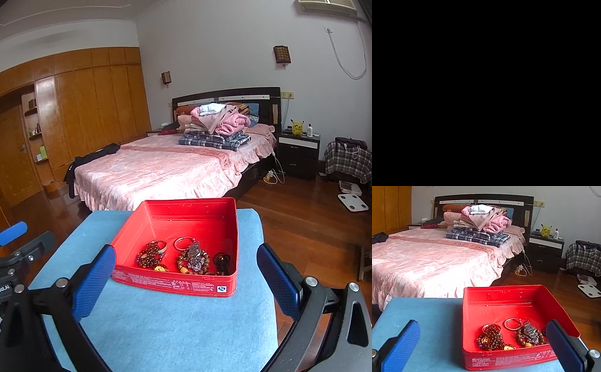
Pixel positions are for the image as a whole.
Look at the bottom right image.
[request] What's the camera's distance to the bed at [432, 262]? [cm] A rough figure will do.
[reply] Around 90cm.
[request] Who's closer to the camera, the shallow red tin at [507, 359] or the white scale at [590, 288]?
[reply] The shallow red tin.
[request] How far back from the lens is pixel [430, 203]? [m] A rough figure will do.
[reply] Its depth is about 2.89m.
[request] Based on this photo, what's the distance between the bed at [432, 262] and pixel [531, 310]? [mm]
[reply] Around 670mm, point to point.
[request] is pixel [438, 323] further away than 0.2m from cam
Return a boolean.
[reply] true
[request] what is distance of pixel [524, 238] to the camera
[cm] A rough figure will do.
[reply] 225cm.
